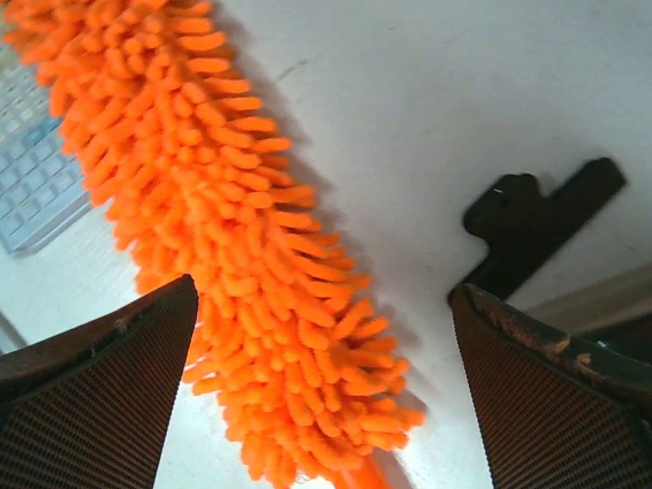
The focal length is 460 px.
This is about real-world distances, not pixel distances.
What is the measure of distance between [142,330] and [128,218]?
0.123 m

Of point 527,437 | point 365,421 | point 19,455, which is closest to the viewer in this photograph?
point 19,455

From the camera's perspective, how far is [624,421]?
0.210 feet

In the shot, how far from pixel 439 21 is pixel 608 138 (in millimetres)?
102

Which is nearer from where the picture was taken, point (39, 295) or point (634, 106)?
point (634, 106)

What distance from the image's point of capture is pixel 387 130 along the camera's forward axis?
0.766ft

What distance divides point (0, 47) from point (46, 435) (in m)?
0.265

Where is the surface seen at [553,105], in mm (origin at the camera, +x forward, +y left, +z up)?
(221, -112, 69)

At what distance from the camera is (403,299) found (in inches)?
9.08

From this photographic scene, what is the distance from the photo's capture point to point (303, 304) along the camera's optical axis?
208 millimetres

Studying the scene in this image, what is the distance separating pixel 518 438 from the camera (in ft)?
0.325

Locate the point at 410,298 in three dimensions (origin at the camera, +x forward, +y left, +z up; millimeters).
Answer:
(230, -43, -27)

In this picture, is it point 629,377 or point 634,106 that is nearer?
point 629,377

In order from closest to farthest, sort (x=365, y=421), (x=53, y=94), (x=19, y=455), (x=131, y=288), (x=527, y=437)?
(x=19, y=455)
(x=527, y=437)
(x=365, y=421)
(x=53, y=94)
(x=131, y=288)

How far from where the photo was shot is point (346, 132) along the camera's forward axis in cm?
23.7

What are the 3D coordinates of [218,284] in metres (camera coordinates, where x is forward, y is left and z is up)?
(0.209, 0.049, -0.018)

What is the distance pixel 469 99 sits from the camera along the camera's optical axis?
22.7cm

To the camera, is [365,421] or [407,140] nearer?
[365,421]

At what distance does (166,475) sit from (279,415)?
9.7 centimetres

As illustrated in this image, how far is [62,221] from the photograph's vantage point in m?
0.252

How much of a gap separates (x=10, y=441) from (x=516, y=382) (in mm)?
94

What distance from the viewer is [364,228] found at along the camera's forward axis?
0.234m

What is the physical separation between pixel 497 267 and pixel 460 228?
0.026 meters
